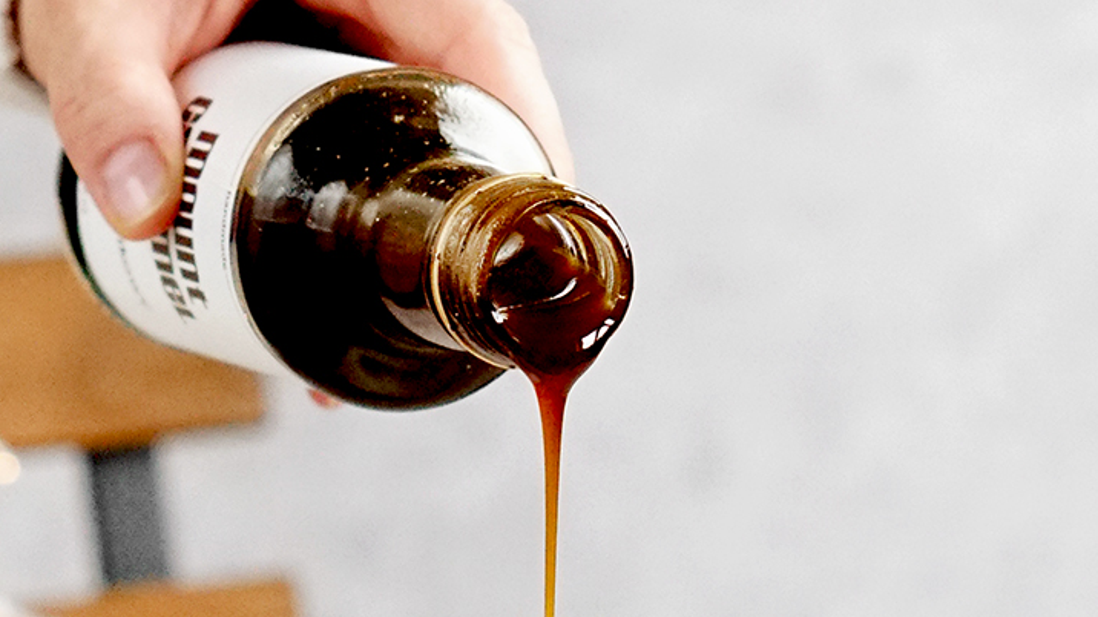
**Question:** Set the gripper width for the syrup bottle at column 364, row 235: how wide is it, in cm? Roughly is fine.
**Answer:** Around 5 centimetres.

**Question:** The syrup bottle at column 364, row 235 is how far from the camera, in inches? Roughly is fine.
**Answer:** Around 24 inches.

